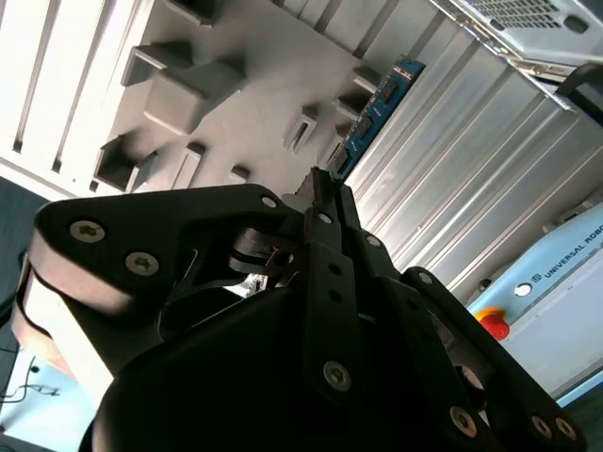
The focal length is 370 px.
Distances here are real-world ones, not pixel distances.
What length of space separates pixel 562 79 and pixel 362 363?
0.28 m

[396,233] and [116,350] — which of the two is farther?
[396,233]

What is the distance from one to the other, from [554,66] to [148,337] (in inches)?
11.16

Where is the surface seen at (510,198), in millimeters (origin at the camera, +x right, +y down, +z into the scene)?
(214, -25, 378)

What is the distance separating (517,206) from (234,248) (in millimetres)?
363

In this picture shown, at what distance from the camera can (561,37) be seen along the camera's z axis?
194 mm

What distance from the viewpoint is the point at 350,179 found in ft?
1.23

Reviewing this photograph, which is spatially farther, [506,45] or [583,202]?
[583,202]

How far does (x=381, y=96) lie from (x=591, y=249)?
0.34 metres

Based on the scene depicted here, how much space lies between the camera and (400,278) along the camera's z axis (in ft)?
0.41

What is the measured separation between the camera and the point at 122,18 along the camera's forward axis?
0.31 m

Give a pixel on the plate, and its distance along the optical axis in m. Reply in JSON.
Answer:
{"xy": [255, 85], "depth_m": 0.328}

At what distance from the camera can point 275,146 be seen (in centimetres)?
35.4

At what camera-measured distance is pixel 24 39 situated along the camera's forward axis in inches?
12.70

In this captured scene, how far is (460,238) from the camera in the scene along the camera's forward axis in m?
0.40

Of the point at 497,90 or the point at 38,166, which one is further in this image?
the point at 38,166

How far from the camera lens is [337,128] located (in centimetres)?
34.4

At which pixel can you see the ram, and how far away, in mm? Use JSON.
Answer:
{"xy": [377, 104], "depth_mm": 152}

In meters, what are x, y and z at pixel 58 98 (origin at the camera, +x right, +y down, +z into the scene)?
(-0.226, -0.117, 0.346)
